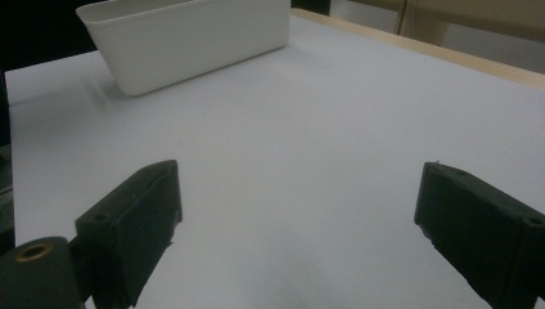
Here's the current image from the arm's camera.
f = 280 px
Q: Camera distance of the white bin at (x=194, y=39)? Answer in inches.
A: It's roughly 14.3 in from the lens.
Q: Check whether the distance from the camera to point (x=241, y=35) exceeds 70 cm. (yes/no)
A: No
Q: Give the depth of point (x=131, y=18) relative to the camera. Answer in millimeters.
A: 313 mm, roughly.
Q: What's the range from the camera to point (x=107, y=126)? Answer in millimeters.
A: Maybe 318 mm.
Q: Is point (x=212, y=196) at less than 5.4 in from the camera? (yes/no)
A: No
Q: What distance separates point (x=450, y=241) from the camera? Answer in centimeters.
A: I'd say 8.0 cm.
